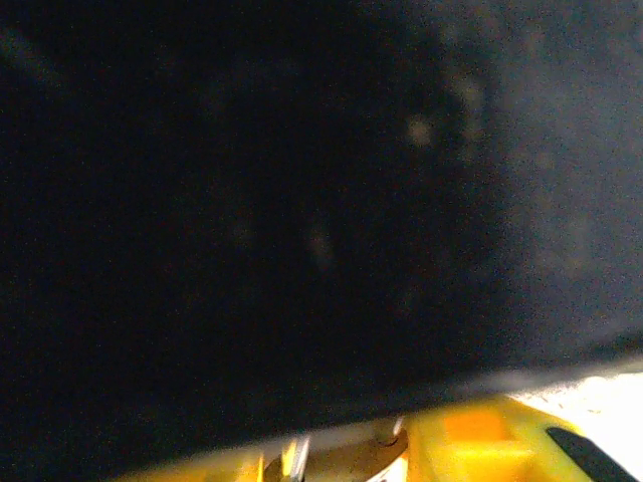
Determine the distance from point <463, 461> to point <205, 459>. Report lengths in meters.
That's roughly 0.038 meters.
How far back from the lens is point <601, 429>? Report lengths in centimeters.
Roughly 13.1 centimeters.
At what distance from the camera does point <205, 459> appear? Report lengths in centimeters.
About 5.8 centimeters from the camera.
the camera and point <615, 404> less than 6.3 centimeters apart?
No.
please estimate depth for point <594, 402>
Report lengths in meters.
Close to 0.130 meters.
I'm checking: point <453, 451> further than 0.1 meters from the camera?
No.
